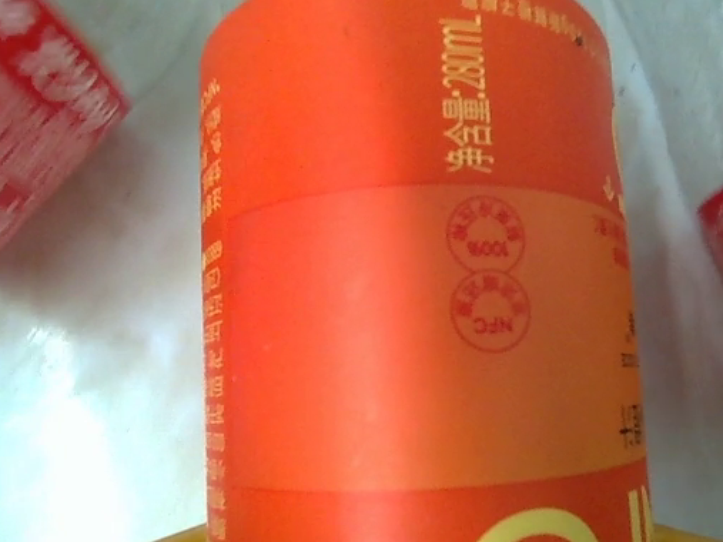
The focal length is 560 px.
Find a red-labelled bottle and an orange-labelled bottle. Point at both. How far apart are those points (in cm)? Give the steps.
Red-labelled bottle: pixel (30, 117), depth ≈ 7.9 cm
Orange-labelled bottle: pixel (429, 347), depth ≈ 5.6 cm
Difference in the image plane ≈ 6.5 cm
Depth difference = 7.9 − 5.6 = 2.3 cm
Distance = √(difference in the image plane² + depth difference²) = √(6.5² + 2.3²) = 6.9 cm
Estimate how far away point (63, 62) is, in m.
0.079
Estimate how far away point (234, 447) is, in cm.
6.3
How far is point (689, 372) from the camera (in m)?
0.119
